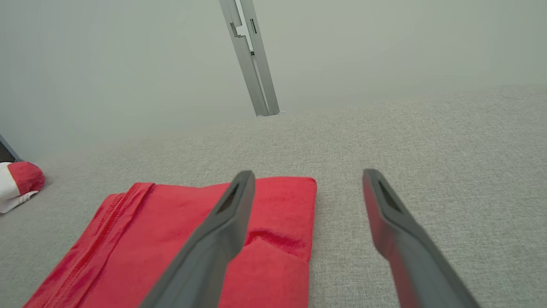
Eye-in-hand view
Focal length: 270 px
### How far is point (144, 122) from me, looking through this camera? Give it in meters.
0.920m

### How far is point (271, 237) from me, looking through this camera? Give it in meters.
0.207m

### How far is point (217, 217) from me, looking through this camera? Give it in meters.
0.086m

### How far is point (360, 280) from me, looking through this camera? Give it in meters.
0.189m

